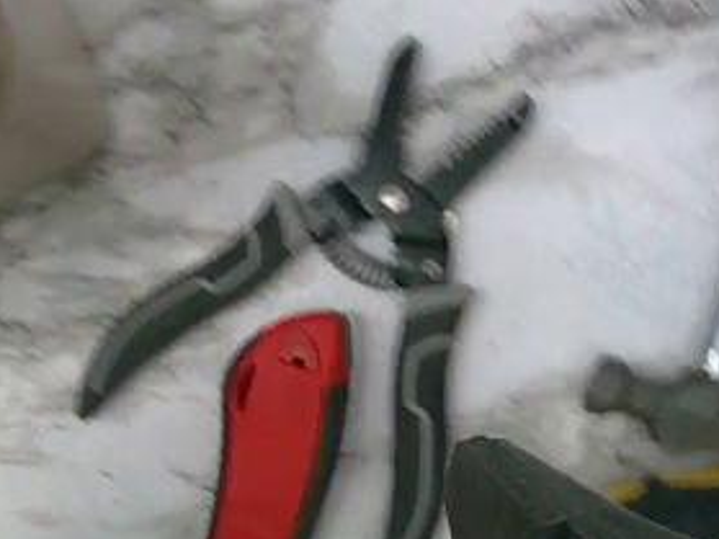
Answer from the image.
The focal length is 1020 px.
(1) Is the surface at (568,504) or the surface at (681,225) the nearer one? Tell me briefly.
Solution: That would be the surface at (568,504).
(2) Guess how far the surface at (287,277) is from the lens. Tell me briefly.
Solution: Estimated at 0.334 metres.
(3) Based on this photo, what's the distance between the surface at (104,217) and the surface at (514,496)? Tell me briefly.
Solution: It's about 0.250 metres.
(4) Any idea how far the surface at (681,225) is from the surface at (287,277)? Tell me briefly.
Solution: 0.120 metres
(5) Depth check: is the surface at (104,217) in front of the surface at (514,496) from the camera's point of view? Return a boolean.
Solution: false
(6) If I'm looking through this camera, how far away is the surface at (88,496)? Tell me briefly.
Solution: 0.340 metres.
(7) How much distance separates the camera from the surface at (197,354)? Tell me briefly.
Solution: It's 0.337 metres away.
